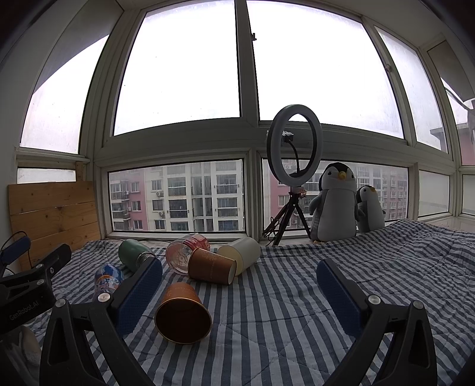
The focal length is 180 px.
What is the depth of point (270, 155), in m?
0.460
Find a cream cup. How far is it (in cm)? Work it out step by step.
Pixel: (242, 257)
Endpoints: (232, 241), (251, 264)
Apparent size = √((251 − 232)² + (264 − 241)²) = 30 px
True size ≈ 6.9 cm
Depth = focal length × true size ÷ apparent size = 180 × 6.9 ÷ 30 = 41.4 cm
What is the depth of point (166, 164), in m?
0.689
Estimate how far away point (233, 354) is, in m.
0.169
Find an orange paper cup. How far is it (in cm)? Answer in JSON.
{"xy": [183, 315], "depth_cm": 22.3}
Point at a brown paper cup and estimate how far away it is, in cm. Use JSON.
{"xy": [212, 269], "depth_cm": 34.2}
